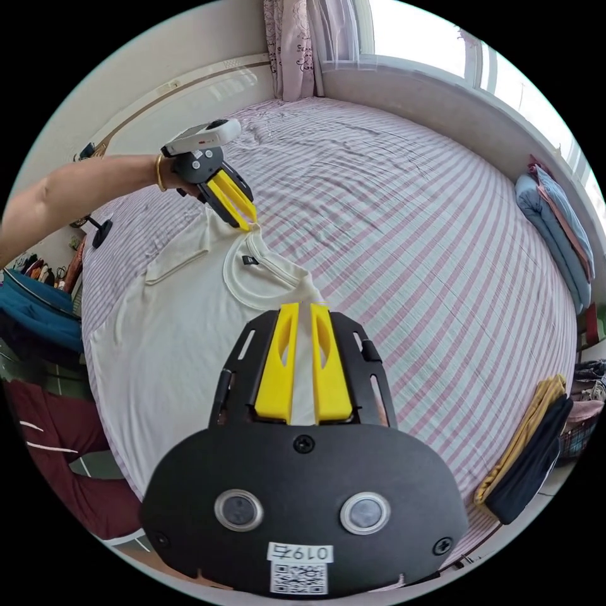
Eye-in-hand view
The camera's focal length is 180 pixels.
Query: Looking from the camera, how much further away is the surface at (270, 204) than the surface at (206, 392)? [inches] Tell me briefly.
Result: My estimate is 5.2 inches.
Query: The surface at (418, 171) and the surface at (196, 188): which is further from the camera? Tell me briefly.
Result: The surface at (418, 171), it's more distant.
Query: What is the depth value of the surface at (382, 185)? [inches] Tell me briefly.
Result: Estimated at 13.5 inches.
Query: What's the as-the-crow-flies distance from the surface at (382, 185) to the surface at (270, 204)? [inches] Tell me briefly.
Result: I get 10.8 inches.
Query: I need the actual distance from the surface at (182, 351) to the surface at (418, 171), not the on-screen one. [inches] Tell me briefly.
Result: It comes to 28.8 inches.
Query: Please determine how far apart the surface at (206, 392) and the surface at (196, 188) are. [inches] Tell me briefly.
Result: Around 12.9 inches, point to point.
